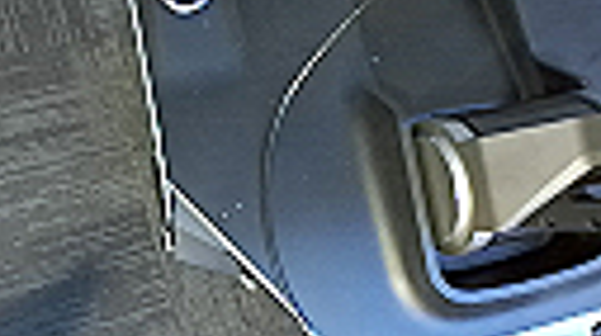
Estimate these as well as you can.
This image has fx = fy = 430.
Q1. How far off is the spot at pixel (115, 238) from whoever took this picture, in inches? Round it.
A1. 25 in

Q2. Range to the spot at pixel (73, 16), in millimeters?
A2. 653 mm

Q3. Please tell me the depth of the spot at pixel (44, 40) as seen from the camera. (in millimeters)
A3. 640 mm

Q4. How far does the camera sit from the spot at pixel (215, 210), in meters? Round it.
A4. 0.39 m

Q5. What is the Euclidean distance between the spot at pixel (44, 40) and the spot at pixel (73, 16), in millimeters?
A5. 57 mm

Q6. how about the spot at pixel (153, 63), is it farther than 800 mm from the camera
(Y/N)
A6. N

